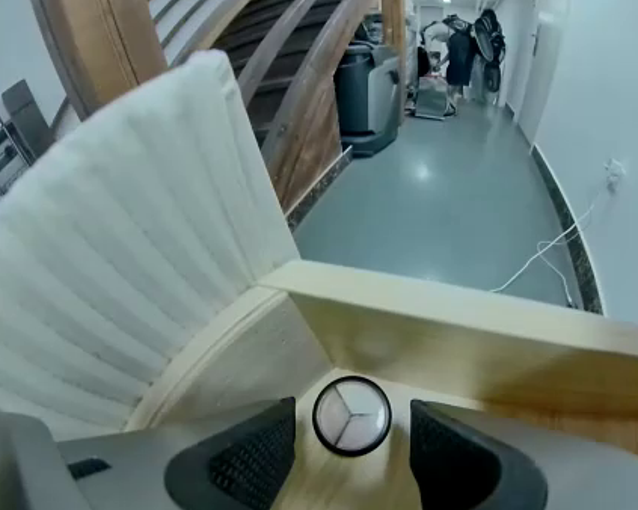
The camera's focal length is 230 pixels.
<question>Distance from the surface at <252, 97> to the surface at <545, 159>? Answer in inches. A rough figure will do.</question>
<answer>73</answer>
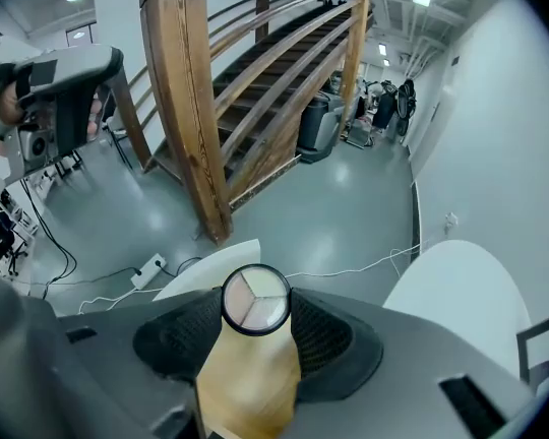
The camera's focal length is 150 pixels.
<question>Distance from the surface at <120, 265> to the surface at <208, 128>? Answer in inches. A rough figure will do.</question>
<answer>42</answer>
